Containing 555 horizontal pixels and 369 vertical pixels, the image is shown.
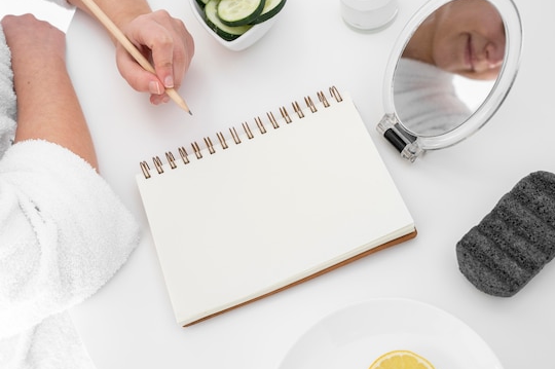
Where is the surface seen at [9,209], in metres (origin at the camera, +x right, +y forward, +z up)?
(-0.29, 0.67, -0.03)

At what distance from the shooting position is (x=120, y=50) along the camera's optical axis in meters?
0.80

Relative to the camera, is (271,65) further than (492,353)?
Yes

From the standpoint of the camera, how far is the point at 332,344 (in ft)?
2.12

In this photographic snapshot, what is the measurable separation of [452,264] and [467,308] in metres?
0.05

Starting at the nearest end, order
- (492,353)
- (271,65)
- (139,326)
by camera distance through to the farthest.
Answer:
(492,353), (139,326), (271,65)

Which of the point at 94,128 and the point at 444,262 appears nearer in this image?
the point at 444,262

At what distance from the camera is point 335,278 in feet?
2.27

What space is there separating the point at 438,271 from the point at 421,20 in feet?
0.94

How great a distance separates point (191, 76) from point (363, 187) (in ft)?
0.95

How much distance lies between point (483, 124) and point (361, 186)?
15 cm

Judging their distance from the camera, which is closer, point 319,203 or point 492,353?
point 492,353

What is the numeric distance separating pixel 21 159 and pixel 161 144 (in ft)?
0.55

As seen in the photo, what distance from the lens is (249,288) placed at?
2.25ft

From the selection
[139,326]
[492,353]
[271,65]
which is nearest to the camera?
[492,353]

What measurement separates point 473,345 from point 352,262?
16 centimetres

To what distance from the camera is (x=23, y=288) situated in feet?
2.20

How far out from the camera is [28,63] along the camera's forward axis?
2.81 ft

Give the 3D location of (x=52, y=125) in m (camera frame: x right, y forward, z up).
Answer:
(-0.28, 0.77, 0.07)

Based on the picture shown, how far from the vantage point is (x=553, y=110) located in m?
0.73

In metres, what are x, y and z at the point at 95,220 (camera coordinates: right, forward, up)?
(-0.21, 0.71, -0.04)

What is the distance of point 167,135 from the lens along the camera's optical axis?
803 mm

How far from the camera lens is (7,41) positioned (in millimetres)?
908
